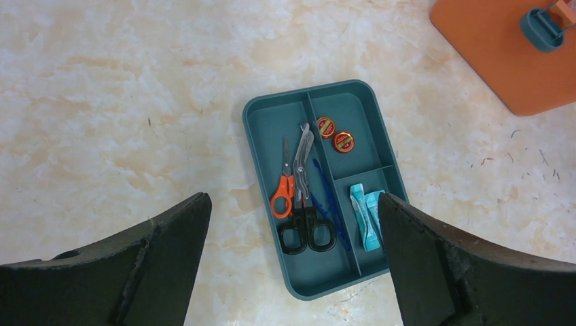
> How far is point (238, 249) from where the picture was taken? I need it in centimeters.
30.9cm or so.
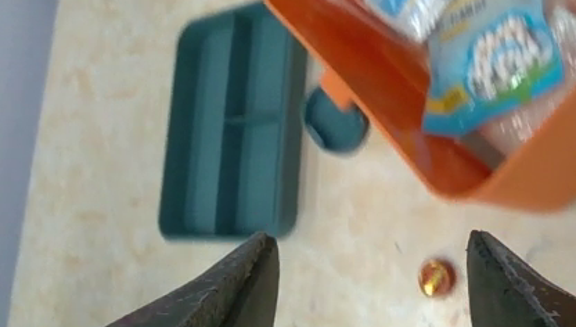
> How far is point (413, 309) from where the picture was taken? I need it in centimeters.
41.4cm or so.
